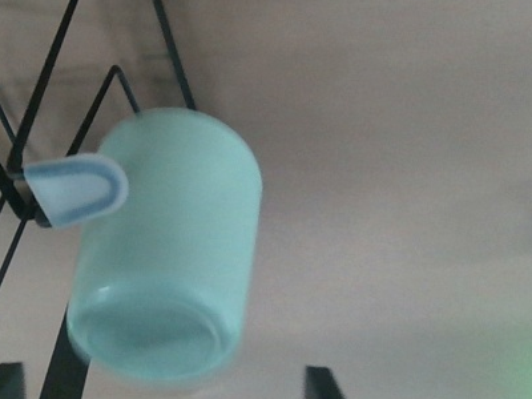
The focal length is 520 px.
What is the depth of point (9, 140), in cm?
30.7
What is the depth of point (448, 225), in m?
0.340
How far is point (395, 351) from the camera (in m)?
0.431
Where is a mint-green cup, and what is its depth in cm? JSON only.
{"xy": [165, 264], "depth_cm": 17.0}
